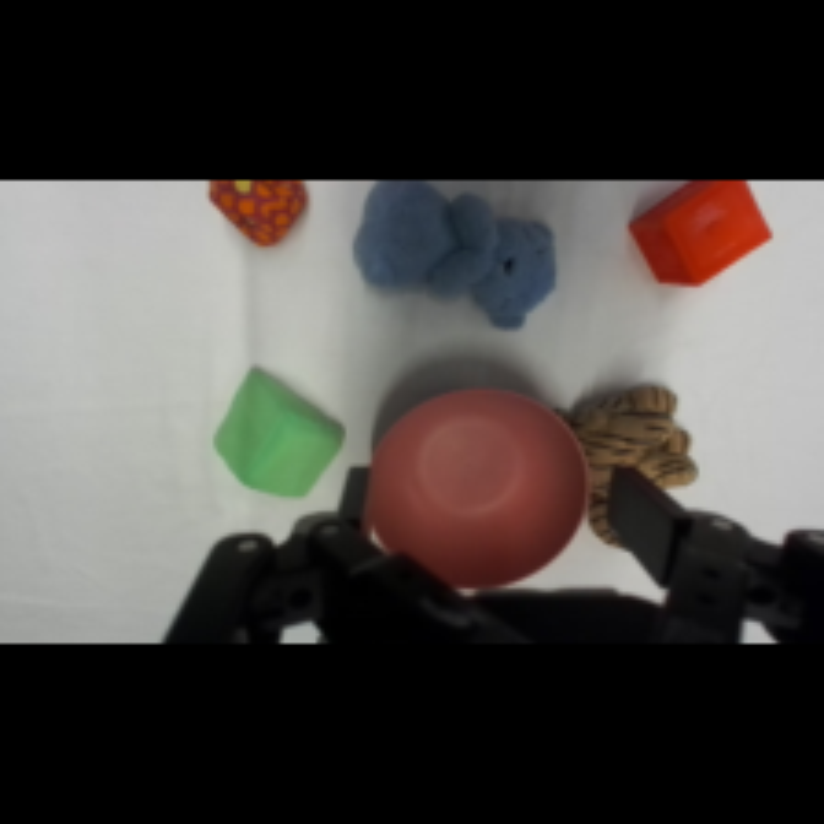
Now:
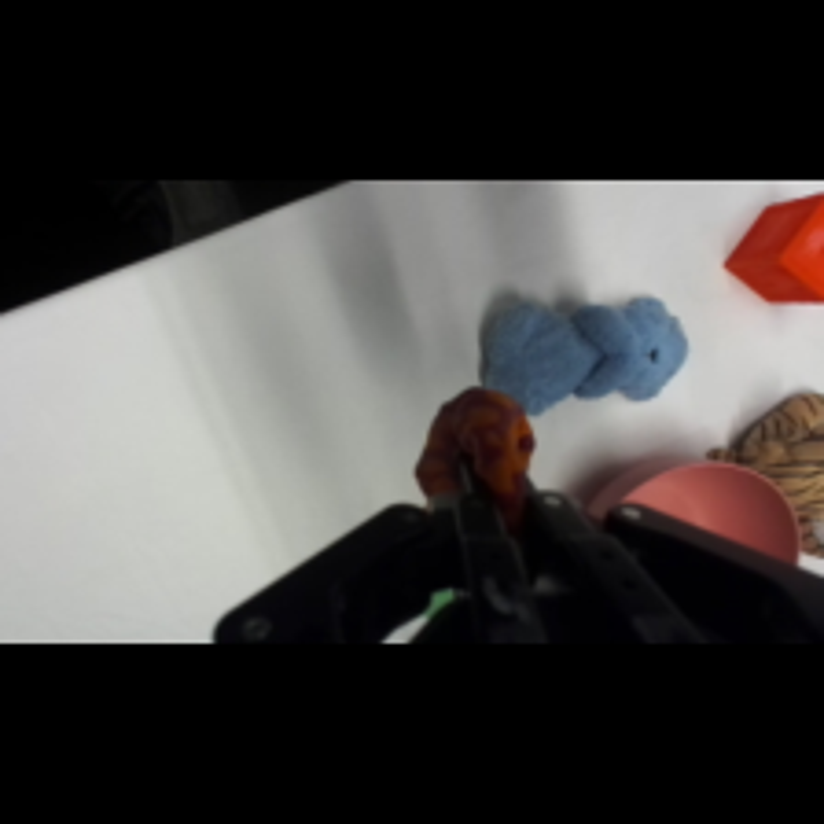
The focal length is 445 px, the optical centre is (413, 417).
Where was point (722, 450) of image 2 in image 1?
[564, 411]
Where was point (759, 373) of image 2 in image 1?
[625, 351]
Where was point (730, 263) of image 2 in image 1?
[633, 224]
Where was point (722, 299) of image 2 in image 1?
[616, 261]
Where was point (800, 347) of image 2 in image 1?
[672, 341]
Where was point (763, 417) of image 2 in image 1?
[611, 394]
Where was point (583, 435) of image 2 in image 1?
[437, 344]
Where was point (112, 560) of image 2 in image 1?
out of view
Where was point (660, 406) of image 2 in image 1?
[519, 343]
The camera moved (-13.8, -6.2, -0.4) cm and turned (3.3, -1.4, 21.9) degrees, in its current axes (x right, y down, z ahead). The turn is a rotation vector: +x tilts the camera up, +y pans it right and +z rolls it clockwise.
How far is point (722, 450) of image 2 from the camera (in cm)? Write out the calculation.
Same point in image 1: (564, 411)
Lens distortion: small
Without the rotation = (564, 411) rotated by (-3.3, 1.4, -21.9) degrees = (567, 378)
Parallax in x = 567 - 722 = -155 px
Pixels from centre = 567 - 413 = 154 px
Depth = (focal length · move right - pixels from centre · move ahead) / parallax = (445 · (-13.8) - 154 · (-0.4)) / (-155) = (-6141 - (-61.6)) / (-155) = -6079.4 / (-155) = 39.2 cm
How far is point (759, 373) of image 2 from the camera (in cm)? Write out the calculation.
Same point in image 1: (625, 351)
Lens distortion: small
Without the rotation = (625, 351) rotated by (-3.3, 1.4, -21.9) degrees = (600, 300)
Parallax in x = 600 - 759 = -159 px
Pixels from centre = 600 - 413 = 187 px
Depth = (focal length · move right - pixels from centre · move ahead) / parallax = (445 · (-13.8) - 187 · (-0.4)) / (-159) = (-6141 - (-74.8)) / (-159) = -6066.2 / (-159) = 38.2 cm
